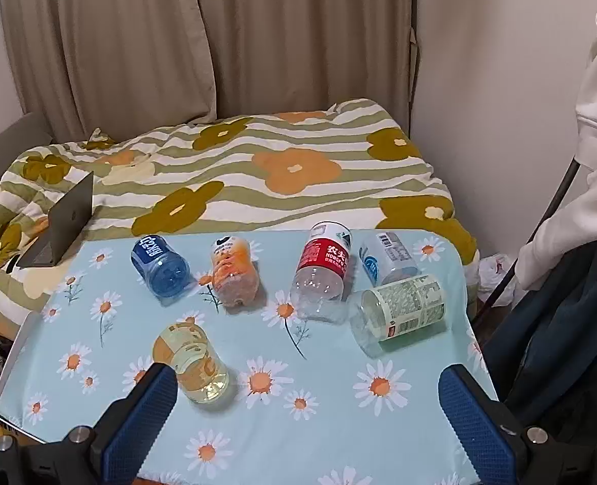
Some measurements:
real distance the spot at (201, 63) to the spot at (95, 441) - 152.0 centimeters
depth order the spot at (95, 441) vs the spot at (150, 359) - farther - the spot at (150, 359)
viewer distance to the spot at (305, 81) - 146.4 centimeters
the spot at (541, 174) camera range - 58.9 centimeters
